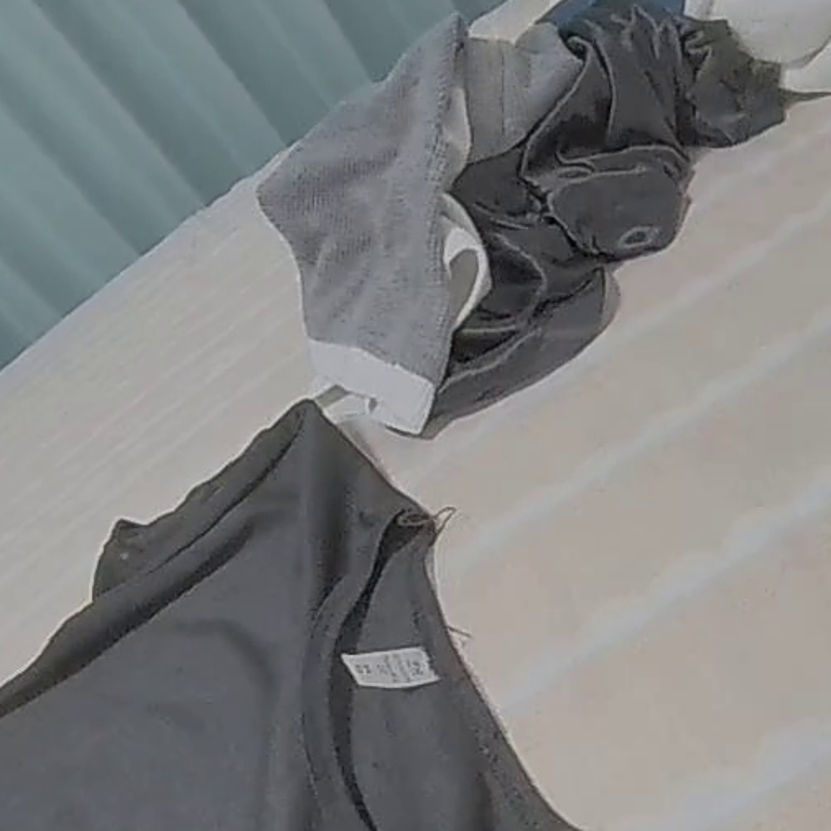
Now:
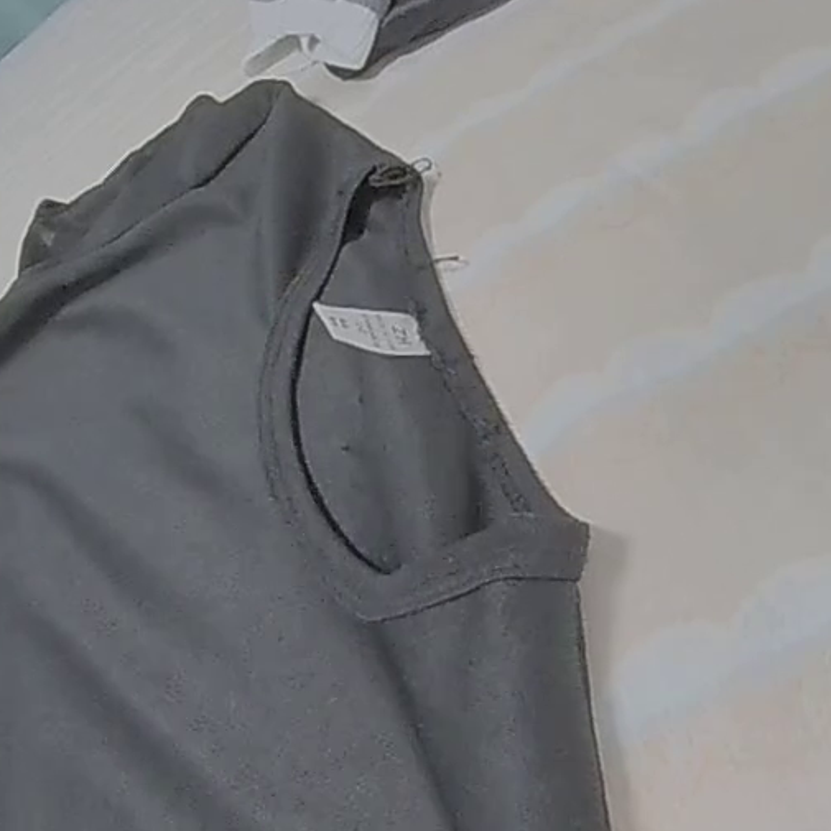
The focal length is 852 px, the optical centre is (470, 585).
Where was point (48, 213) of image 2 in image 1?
[124, 534]
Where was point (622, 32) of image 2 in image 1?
[662, 425]
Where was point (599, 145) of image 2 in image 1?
[647, 558]
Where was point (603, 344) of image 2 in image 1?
[657, 782]
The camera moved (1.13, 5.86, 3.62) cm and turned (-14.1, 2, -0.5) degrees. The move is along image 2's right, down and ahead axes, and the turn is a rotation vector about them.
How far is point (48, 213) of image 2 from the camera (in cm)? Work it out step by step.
Same point in image 1: (124, 534)
Lens distortion: too large to triangulate
Estimated depth ≈ 42.6 cm
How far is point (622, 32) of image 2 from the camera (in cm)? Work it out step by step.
Same point in image 1: (662, 425)
Lens distortion: too large to triangulate
Estimated depth ≈ 27.9 cm
